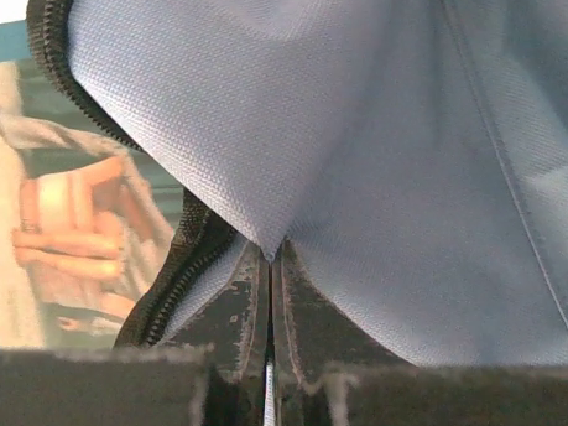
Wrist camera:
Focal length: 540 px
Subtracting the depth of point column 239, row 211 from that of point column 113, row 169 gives 3.9 inches.
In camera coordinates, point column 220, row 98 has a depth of 5.1 inches.
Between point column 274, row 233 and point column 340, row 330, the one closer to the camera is point column 340, row 330.
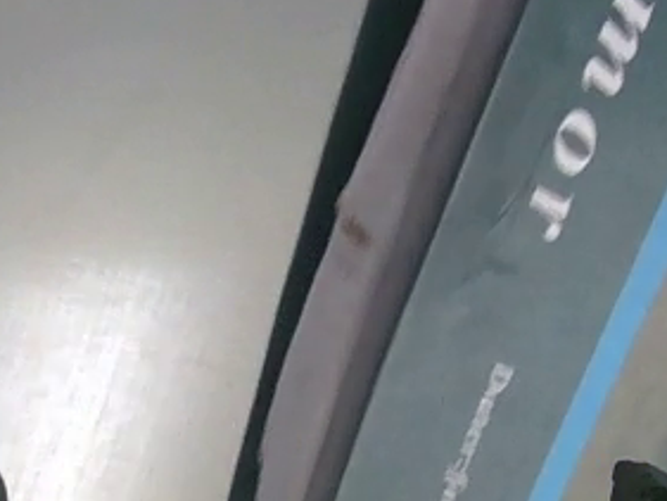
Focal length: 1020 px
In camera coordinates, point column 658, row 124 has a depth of 7.3 inches.
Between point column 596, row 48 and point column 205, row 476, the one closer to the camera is point column 596, row 48.
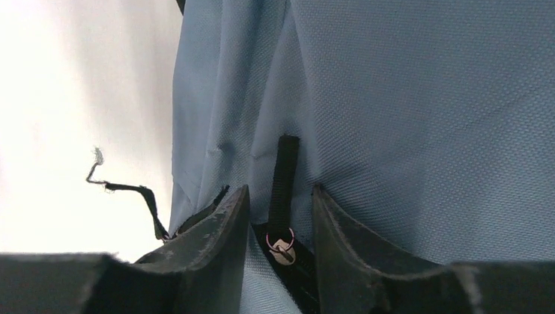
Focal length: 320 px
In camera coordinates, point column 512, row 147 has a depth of 3.9 inches.
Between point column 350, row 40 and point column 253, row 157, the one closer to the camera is point column 350, row 40.
